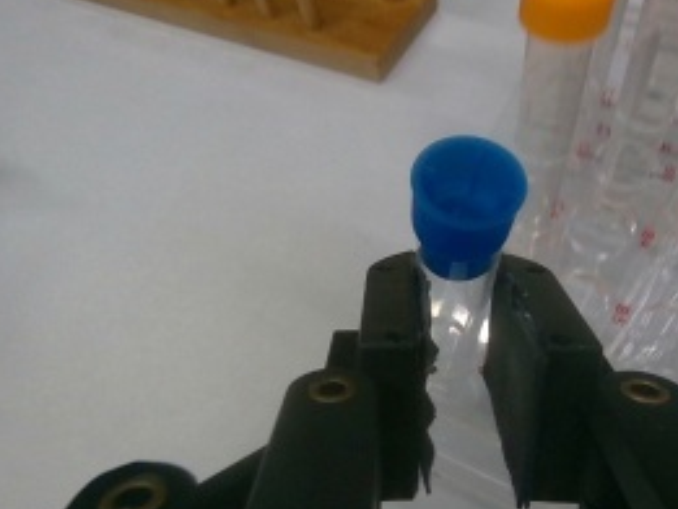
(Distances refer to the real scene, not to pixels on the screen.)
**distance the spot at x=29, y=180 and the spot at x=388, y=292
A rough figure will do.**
approx. 272 millimeters

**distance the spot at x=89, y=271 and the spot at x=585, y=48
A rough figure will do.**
approx. 220 millimeters

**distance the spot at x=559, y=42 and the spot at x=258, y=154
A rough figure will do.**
approx. 179 millimeters

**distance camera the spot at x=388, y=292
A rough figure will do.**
approx. 85 millimeters

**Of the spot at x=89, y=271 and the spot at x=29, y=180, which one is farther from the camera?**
the spot at x=29, y=180

